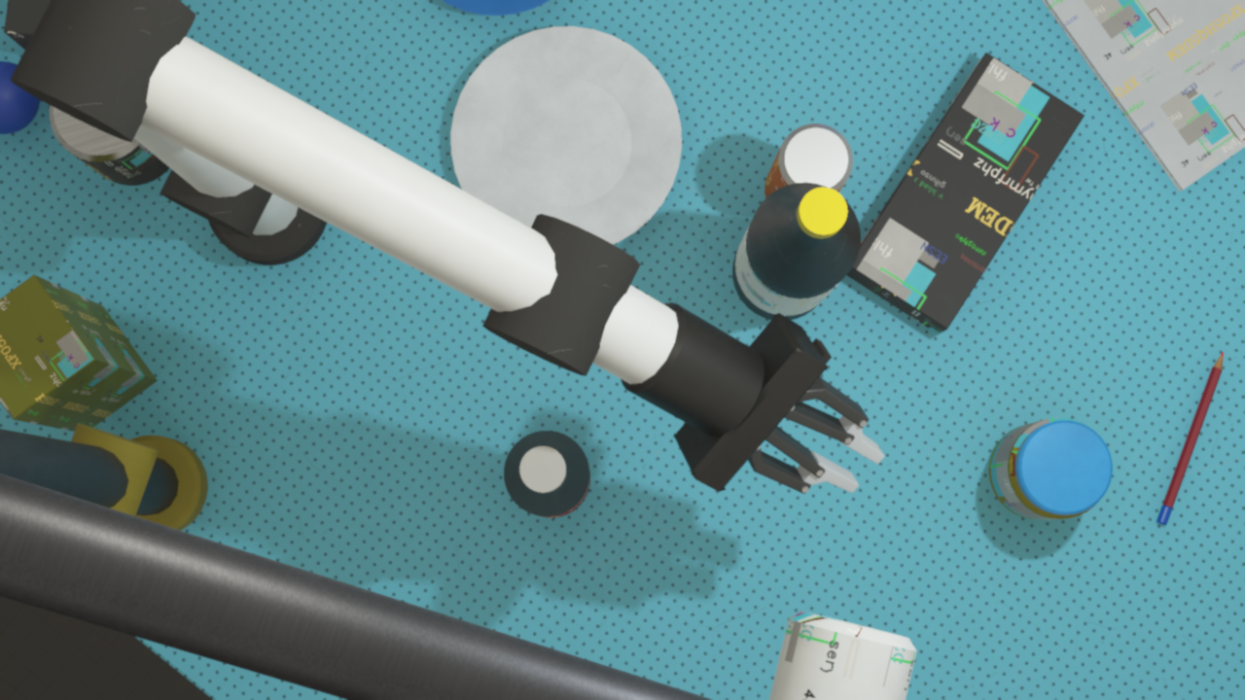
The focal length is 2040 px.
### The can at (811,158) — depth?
Depth: 1.45 m.

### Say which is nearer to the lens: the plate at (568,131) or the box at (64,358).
The box, it seems.

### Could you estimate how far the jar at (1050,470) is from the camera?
About 1.46 m from the camera.

